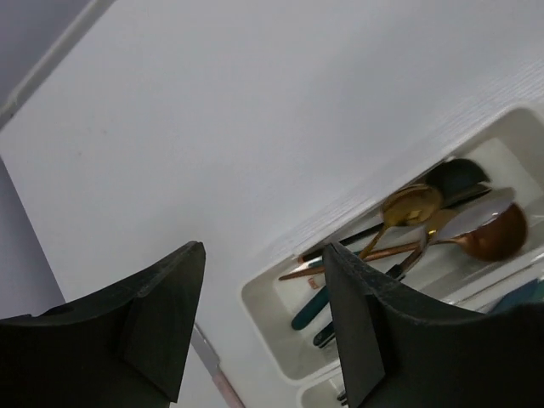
How far back from the lens is point (455, 161)?
a: 0.254 metres
b: 0.135 metres
a
How far back from the lens is point (169, 270)?
a: 0.105 metres
b: 0.032 metres
c: 0.188 metres
d: 0.058 metres
a
How far back from the lens is point (246, 129)?
a: 0.355 metres
b: 0.880 metres
c: 0.226 metres
d: 0.559 metres
a
